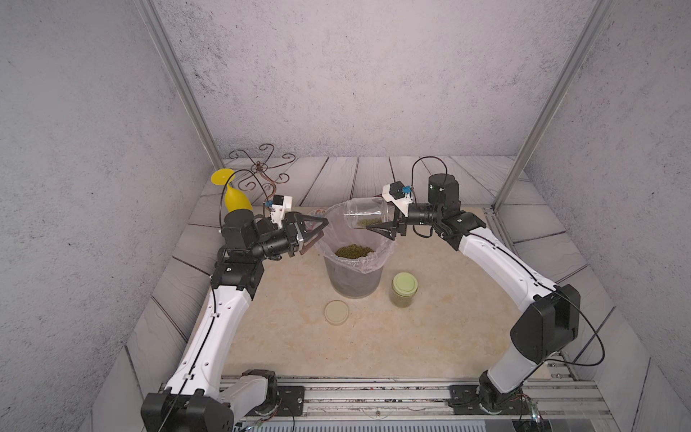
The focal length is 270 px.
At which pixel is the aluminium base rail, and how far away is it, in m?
(551, 397), 0.759 m
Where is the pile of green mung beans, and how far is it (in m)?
(353, 251), 0.998 m
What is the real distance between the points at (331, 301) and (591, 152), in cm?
90.1
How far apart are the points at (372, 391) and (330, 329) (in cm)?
21.6
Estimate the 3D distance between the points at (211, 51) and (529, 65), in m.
0.961
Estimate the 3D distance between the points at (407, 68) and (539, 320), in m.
0.771
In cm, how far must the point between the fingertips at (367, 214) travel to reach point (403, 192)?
13.6
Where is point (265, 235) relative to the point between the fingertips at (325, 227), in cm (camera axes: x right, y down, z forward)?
-12.7, 1.9, -6.3
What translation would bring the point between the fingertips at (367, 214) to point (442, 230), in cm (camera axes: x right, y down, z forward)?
16.1, 4.2, -11.7
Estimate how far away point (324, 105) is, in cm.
93.3
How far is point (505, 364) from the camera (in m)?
0.589
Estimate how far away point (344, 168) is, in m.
1.125
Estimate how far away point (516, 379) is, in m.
0.574
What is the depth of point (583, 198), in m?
0.805
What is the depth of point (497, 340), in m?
0.854
